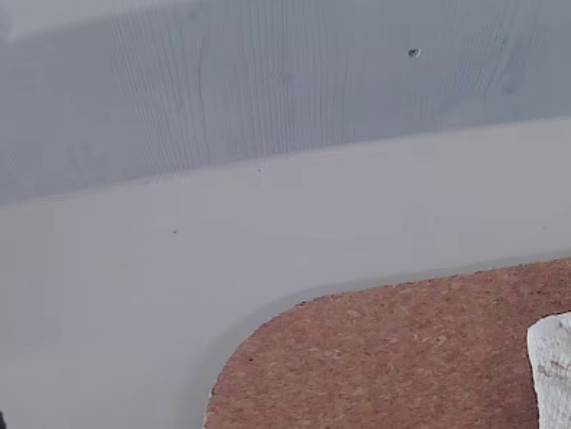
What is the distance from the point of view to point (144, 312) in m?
0.212

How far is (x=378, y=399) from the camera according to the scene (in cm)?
19.5

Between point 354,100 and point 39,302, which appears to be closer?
point 39,302

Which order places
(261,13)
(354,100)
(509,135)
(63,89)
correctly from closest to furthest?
(509,135), (261,13), (63,89), (354,100)

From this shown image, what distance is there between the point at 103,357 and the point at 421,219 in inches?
3.74

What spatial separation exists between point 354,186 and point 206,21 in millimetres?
363

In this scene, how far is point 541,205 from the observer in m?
0.221

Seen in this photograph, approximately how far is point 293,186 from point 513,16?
1.385ft

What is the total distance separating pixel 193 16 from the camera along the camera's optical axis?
550 millimetres

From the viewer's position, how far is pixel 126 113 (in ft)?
2.088

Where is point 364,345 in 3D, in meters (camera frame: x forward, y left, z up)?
(0.202, -0.020, -0.033)

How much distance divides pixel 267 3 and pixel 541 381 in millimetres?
415

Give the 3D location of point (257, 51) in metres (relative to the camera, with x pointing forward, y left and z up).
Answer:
(0.592, 0.022, 0.123)

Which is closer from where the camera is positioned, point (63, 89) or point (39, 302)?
point (39, 302)

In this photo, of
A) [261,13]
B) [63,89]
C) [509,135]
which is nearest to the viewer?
[509,135]

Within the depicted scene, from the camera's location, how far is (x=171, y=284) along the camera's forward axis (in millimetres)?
216

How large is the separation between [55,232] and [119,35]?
0.361 meters

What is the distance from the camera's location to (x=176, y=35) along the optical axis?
0.564 metres

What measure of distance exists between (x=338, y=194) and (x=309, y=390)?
2.29 inches

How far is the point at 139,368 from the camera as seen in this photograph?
20.5 cm

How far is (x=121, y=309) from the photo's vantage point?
21.3 cm

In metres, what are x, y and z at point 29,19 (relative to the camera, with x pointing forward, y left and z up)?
(0.525, 0.183, 0.141)

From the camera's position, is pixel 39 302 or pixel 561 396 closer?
pixel 561 396
